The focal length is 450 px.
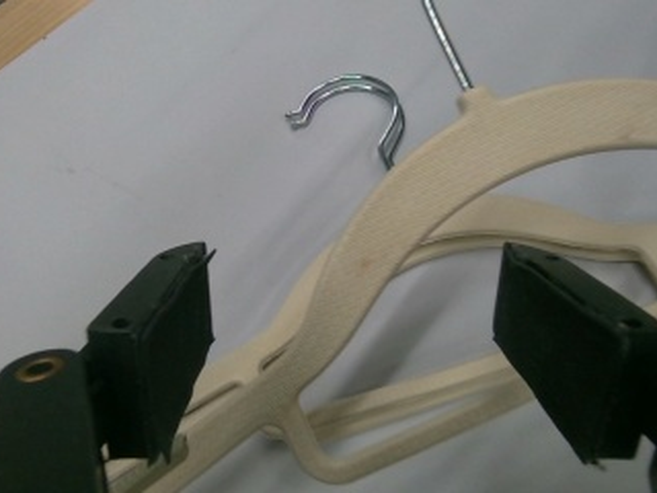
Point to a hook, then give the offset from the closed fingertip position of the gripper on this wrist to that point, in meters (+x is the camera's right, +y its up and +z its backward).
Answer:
[370, 89], offset (0.016, 0.086, -0.110)

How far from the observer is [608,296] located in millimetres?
79

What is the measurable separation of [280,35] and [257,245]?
0.129 m

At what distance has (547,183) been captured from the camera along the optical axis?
194 millimetres

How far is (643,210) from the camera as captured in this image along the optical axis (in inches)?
7.29

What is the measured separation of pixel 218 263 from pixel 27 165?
0.122 m

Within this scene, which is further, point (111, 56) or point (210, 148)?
point (111, 56)

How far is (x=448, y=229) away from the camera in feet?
0.589

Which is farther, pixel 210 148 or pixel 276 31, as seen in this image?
pixel 276 31

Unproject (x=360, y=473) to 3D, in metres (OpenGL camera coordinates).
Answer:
(0.010, -0.076, -0.150)

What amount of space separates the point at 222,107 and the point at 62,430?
0.198 m

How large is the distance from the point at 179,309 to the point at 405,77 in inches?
7.34

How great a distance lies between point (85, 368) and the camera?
0.218 ft

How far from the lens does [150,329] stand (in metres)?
0.069

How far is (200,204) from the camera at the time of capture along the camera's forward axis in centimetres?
20.1

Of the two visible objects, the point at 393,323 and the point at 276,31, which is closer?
the point at 393,323

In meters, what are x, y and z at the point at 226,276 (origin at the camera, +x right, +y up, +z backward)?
(-0.043, -0.012, -0.185)

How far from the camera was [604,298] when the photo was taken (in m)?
0.078
